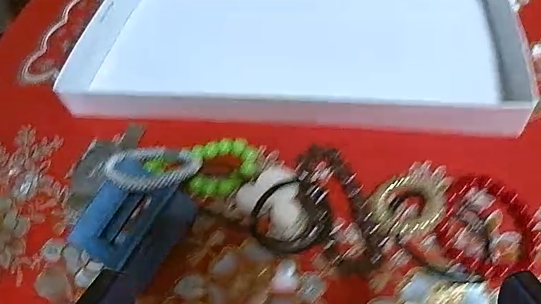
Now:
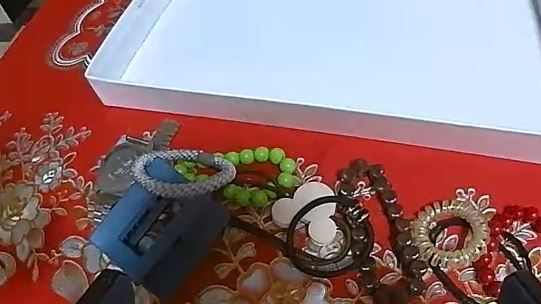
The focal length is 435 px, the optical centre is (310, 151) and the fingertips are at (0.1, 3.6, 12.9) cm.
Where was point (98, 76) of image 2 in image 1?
[66, 88]
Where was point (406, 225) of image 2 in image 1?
[364, 200]
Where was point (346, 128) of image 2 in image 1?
[303, 116]
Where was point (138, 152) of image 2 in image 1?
[109, 153]
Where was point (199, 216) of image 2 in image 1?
[169, 209]
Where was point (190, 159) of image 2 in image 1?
[158, 157]
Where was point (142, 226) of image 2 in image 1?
[117, 222]
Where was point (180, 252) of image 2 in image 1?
[153, 244]
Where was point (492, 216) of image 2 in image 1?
[448, 186]
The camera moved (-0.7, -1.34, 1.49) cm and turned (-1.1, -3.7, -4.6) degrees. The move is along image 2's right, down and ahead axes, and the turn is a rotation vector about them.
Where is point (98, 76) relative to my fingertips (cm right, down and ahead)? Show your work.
Same point in image 1: (66, 88)
Lens distortion: too large to triangulate
Estimated depth ≈ 29.2 cm
Right of the camera ≈ -15.8 cm
Down from the camera ≈ -5.6 cm
Offset = (right, down, depth) - fingertips = (-15.8, -5.6, 29.2) - (0.1, 3.6, 12.9) = (-15.9, -9.2, 16.3) cm
Between the fingers? no
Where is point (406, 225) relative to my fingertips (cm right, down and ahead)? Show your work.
Same point in image 1: (364, 200)
Lens distortion: small
Corrected for the turn = (364, 200) rotated by (1.1, 3.7, 4.6) degrees = (389, 197)
Shift in y = 197 - 225 = -28 px
Pixels from centre = 197 - 151 = 46 px
Depth = (focal length * move down - pixels from centre * move ahead) / shift = (435 * (-1.34) - 46 * 1.49) / (-28) = (-582.9 - 68.54) / (-28) = -651.44 / (-28) = 23.3 cm
Right of the camera ≈ 5.3 cm
Down from the camera ≈ 4.1 cm
Offset = (right, down, depth) - fingertips = (5.3, 4.1, 23.3) - (0.1, 3.6, 12.9) = (5.2, 0.5, 10.4) cm
Between the fingers? no
